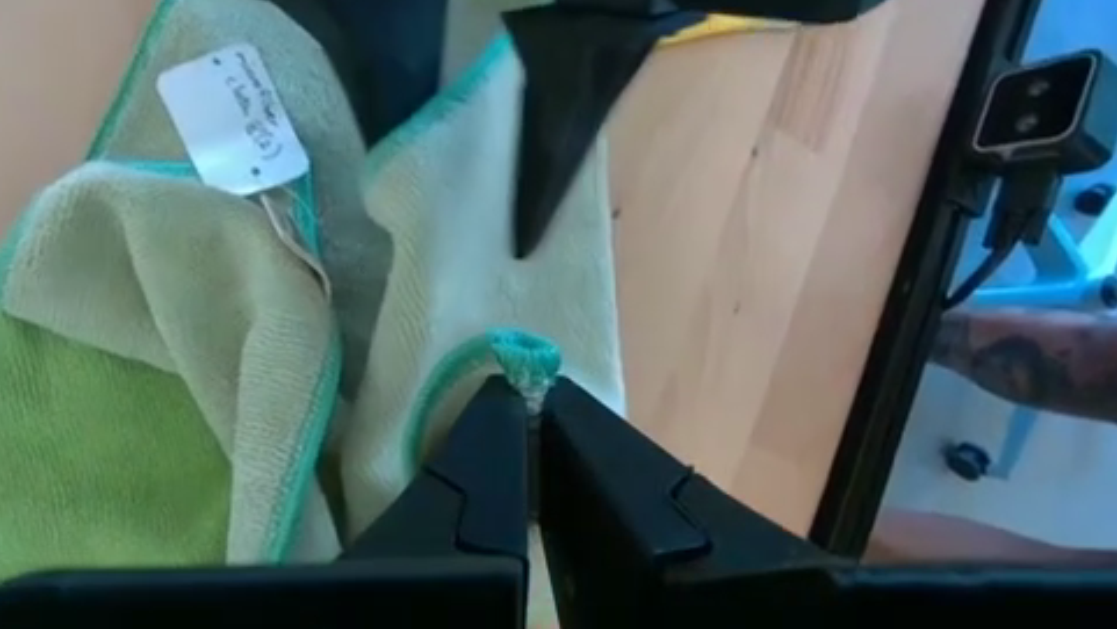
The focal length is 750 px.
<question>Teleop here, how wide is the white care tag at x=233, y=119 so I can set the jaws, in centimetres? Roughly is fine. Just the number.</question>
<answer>4</answer>
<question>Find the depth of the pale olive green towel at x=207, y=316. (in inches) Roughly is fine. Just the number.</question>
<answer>9</answer>
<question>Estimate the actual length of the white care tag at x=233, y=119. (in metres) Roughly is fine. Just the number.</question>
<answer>0.05</answer>
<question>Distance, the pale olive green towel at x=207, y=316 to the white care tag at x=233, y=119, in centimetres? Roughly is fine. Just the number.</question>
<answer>7</answer>
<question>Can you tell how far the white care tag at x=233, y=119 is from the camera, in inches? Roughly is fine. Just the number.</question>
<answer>10</answer>
